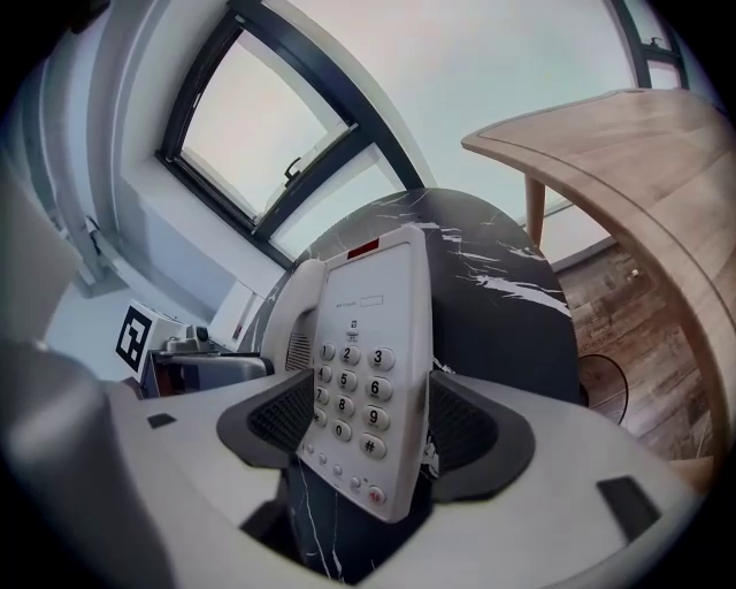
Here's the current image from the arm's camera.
**Question:** I'd like the distance from the camera to the telephone.
**Answer:** 0.107m.

**Question:** Find the difference in distance from the camera, the marble table at pixel (493, 322) versus the surface at (451, 381).
**Answer:** 0.047m.

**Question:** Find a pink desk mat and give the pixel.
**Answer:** I can't spot any pink desk mat.

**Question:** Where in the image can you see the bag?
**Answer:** This photo doesn't show any bag.

